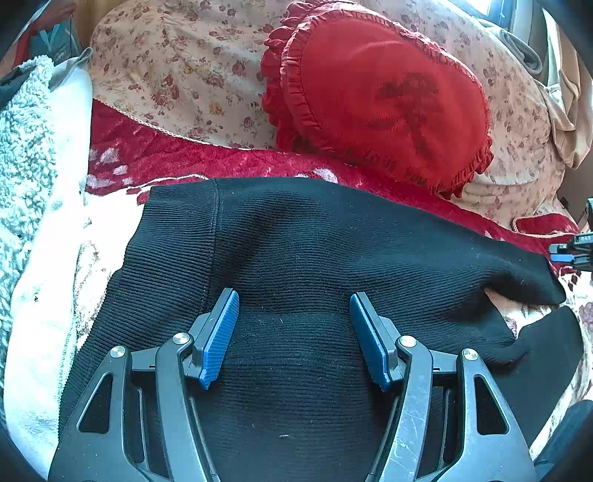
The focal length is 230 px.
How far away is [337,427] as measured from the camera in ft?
0.21

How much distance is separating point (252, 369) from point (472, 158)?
435 mm

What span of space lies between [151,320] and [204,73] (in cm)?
40.6

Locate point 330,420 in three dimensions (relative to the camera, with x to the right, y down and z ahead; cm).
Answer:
(1.4, 6.7, 6.7)

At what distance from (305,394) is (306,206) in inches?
4.31

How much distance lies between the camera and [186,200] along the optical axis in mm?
140

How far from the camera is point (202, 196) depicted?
0.14 metres

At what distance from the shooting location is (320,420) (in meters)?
0.07

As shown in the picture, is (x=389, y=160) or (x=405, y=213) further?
(x=389, y=160)

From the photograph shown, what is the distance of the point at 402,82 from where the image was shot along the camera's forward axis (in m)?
0.22

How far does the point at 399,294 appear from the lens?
4.74 inches

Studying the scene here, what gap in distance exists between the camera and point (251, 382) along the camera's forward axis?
7.7cm

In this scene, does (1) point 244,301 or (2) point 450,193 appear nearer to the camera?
(1) point 244,301

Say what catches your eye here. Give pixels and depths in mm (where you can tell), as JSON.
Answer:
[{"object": "floral bedding", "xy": [178, 74], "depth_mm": 295}, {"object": "white fleecy cloth", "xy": [26, 148]}, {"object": "red frilled cushion", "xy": [382, 100], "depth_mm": 237}, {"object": "black pants", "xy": [304, 252], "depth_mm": 127}]

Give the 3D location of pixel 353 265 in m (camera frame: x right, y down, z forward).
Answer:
(0.035, 0.013, 0.131)

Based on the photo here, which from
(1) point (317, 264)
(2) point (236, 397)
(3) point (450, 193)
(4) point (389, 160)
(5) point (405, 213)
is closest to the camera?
(2) point (236, 397)

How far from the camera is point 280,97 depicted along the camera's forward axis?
277 mm

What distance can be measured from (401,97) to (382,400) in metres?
0.32
